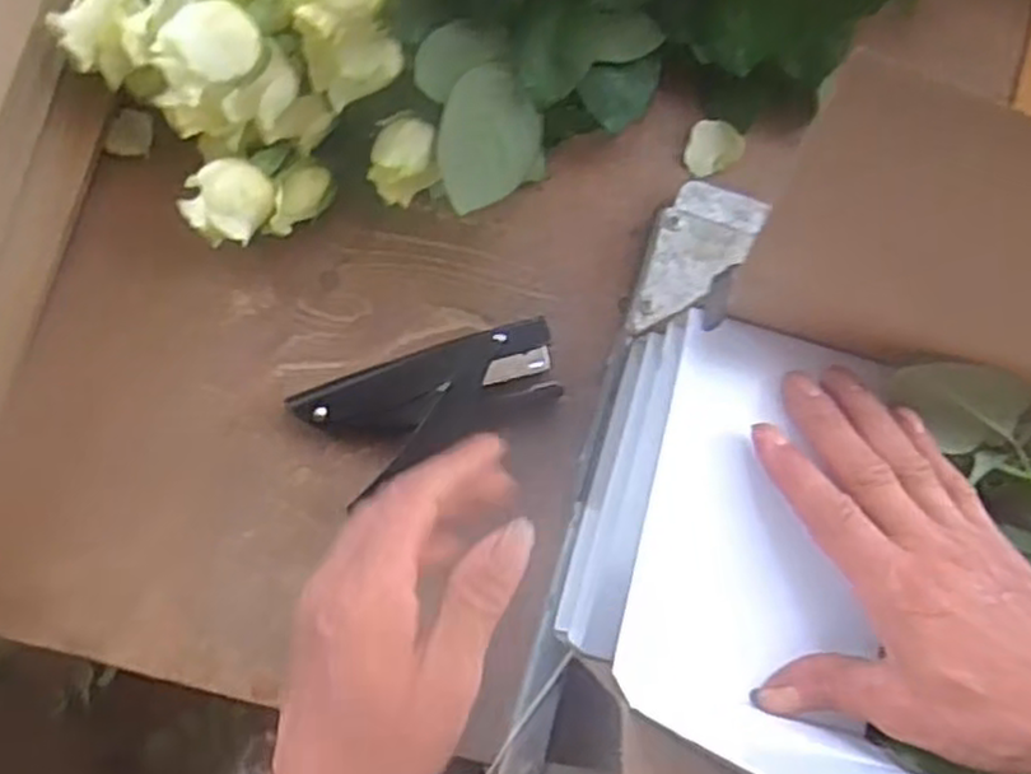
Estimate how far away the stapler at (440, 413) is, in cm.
52.8
